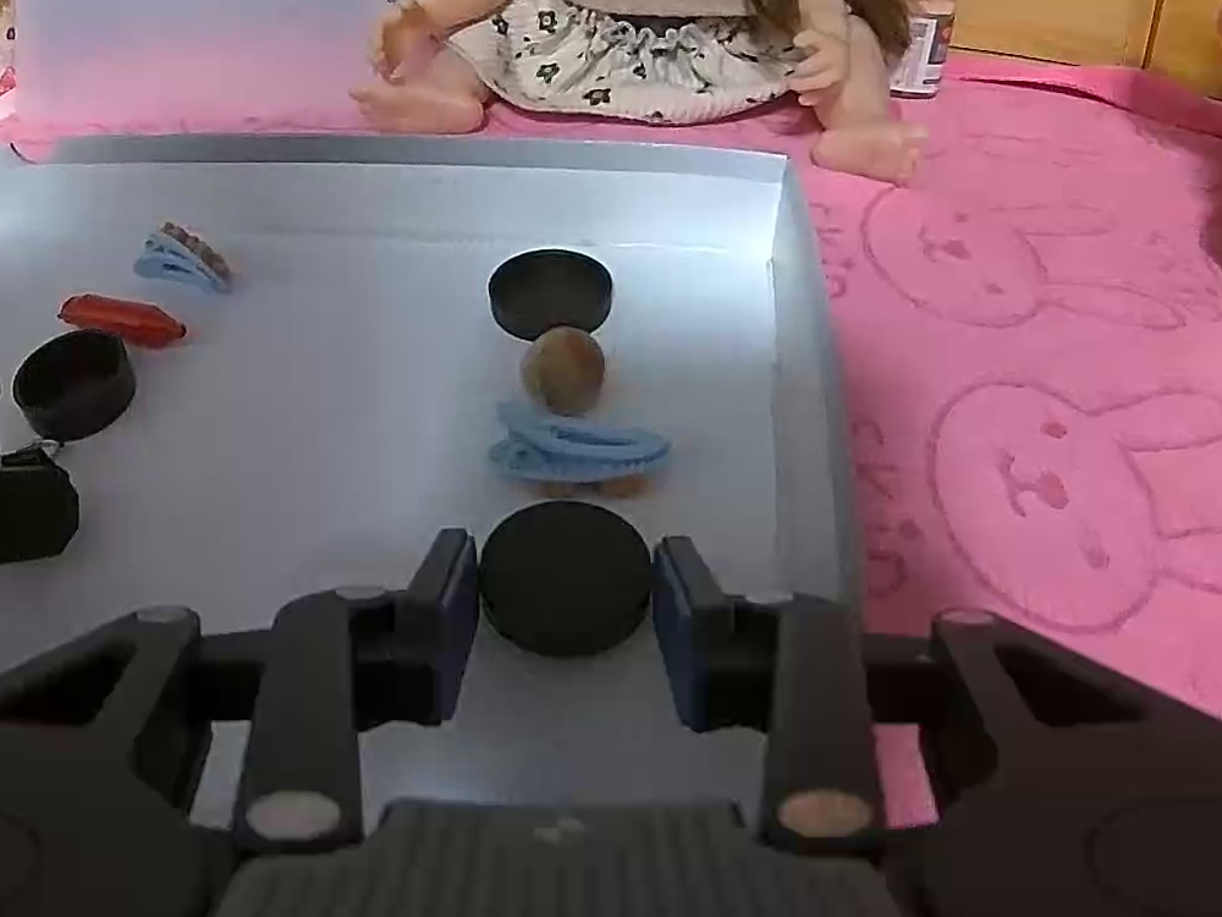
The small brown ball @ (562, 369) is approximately two centimetres in width.
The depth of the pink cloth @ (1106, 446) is twenty centimetres.
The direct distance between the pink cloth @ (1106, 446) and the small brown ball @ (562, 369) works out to fourteen centimetres.
